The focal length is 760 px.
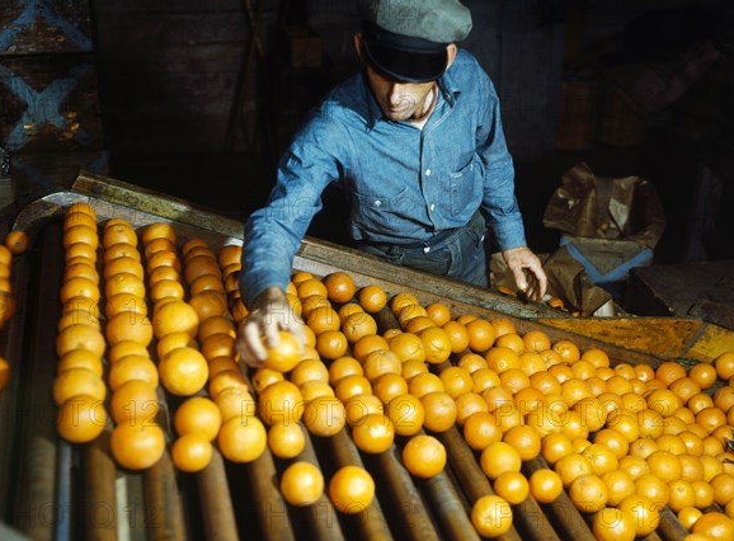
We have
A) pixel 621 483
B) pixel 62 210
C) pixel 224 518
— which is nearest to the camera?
pixel 224 518

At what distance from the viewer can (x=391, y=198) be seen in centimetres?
344

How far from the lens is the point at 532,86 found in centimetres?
799

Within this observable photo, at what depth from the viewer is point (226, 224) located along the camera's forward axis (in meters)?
3.14

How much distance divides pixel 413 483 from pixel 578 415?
2.44 feet

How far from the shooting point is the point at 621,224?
5.70 metres

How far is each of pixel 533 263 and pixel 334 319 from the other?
1238mm

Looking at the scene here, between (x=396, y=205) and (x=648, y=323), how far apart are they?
3.92ft

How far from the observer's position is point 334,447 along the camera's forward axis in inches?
89.2

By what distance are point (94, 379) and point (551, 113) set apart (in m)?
6.93

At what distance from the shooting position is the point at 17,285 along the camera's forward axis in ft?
9.07

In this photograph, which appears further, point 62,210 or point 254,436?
point 62,210

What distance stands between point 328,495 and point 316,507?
2.4 inches

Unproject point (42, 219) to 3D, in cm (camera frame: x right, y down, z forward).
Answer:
(-130, -21, 306)

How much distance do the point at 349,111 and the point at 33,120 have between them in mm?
2683

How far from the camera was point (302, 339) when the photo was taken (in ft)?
7.42

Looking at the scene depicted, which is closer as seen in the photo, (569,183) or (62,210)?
(62,210)

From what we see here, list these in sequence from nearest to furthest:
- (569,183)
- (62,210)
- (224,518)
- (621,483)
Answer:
(224,518)
(621,483)
(62,210)
(569,183)

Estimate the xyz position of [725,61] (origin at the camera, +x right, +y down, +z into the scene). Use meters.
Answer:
(3.30, -1.92, 7.04)

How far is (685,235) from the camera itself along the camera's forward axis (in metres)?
7.00

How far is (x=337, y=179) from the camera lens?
3407mm

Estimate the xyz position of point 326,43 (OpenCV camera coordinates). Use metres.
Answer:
(-0.39, -2.21, 7.45)

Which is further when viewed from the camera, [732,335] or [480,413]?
[732,335]
